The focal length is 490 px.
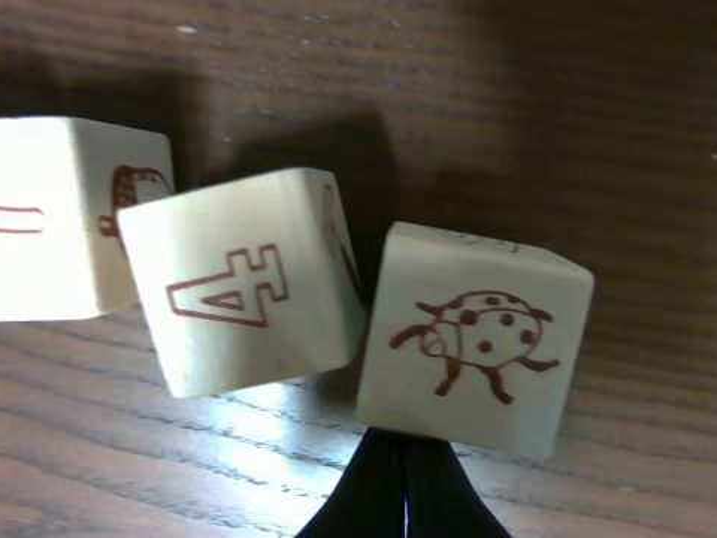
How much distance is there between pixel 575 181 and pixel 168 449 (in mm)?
105

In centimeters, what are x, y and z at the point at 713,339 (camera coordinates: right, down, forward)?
(7.3, 1.5, 9.4)

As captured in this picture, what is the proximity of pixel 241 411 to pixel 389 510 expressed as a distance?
5.7cm

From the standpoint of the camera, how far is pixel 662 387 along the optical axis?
97 millimetres

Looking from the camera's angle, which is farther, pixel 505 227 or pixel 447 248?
pixel 505 227

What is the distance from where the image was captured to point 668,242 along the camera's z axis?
0.092m

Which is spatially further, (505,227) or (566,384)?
(505,227)

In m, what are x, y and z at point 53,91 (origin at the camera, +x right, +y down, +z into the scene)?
(-0.061, -0.036, 0.101)

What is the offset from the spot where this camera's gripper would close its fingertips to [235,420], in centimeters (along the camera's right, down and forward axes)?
(-3.4, -0.1, 1.4)

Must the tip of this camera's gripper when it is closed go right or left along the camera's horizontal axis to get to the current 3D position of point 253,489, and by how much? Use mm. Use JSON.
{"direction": "left", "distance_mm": 31}

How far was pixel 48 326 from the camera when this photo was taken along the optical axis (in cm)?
11.1

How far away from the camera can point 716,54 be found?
0.086 meters

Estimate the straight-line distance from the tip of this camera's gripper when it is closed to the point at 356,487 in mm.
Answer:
33

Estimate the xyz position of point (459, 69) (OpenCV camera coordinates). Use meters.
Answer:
(0.019, -0.038, 0.092)

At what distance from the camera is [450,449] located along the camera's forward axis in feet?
0.239

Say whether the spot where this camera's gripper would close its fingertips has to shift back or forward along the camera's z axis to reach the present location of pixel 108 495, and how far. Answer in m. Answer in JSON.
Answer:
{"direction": "forward", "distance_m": 0.020}

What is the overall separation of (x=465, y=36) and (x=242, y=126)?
0.153 ft

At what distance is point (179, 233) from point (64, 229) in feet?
0.059

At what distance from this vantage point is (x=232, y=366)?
74 millimetres

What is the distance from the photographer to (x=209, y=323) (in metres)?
0.073

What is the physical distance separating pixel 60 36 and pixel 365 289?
0.256 feet

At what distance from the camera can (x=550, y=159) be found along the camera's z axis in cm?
9.2

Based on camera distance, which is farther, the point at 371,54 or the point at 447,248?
the point at 371,54

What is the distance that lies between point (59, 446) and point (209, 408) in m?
0.037

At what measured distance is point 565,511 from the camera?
0.341 ft
